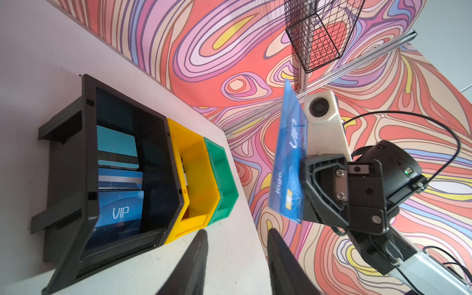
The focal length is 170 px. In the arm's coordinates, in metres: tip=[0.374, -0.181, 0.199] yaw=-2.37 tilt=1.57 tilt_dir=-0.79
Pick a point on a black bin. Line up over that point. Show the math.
Black bin: at (89, 153)
Spot straight below the gripper: below the image
Error right in the image ≈ -0.074 m
Error up in the image ≈ 0.068 m
Image right, in the arm's axes = (cos(yaw), sin(yaw)) = (cos(-2.37), sin(-2.37)) = (-0.717, -0.697)
Image up, in the arm's axes = (-sin(yaw), cos(yaw)) = (0.697, -0.717)
Move = error right · image right + error up · image up = -0.074 · (-0.717, -0.697) + 0.068 · (0.697, -0.717) = (0.100, 0.003) m
Goal = tip + move = (0.374, -0.181) + (0.100, 0.003) = (0.474, -0.178) m
Length of the move = √(0.100² + 0.003²) = 0.100 m
Lined up already (within 0.02 m)? 0.100 ≥ 0.02, so no
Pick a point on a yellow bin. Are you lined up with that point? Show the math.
Yellow bin: at (196, 163)
Spot straight below the gripper: below the image
Error right in the image ≈ 0.059 m
Error up in the image ≈ 0.257 m
Image right, in the arm's axes = (cos(yaw), sin(yaw)) = (cos(-2.37), sin(-2.37)) = (-0.717, -0.697)
Image up, in the arm's axes = (-sin(yaw), cos(yaw)) = (0.697, -0.717)
Move = error right · image right + error up · image up = 0.059 · (-0.717, -0.697) + 0.257 · (0.697, -0.717) = (0.137, -0.225) m
Goal = tip + move = (0.374, -0.181) + (0.137, -0.225) = (0.511, -0.406) m
Length of the move = √(0.137² + (-0.225)²) = 0.263 m
Lined up (within 0.02 m)? 0.263 ≥ 0.02, so no
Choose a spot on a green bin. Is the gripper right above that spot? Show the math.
Green bin: at (222, 166)
Spot straight below the gripper: below the image
Error right in the image ≈ 0.139 m
Error up in the image ≈ 0.349 m
Image right, in the arm's axes = (cos(yaw), sin(yaw)) = (cos(-2.37), sin(-2.37)) = (-0.717, -0.697)
Image up, in the arm's axes = (-sin(yaw), cos(yaw)) = (0.697, -0.717)
Move = error right · image right + error up · image up = 0.139 · (-0.717, -0.697) + 0.349 · (0.697, -0.717) = (0.144, -0.347) m
Goal = tip + move = (0.374, -0.181) + (0.144, -0.347) = (0.518, -0.528) m
Length of the move = √(0.144² + (-0.347)²) = 0.376 m
Lined up (within 0.02 m)? 0.376 ≥ 0.02, so no
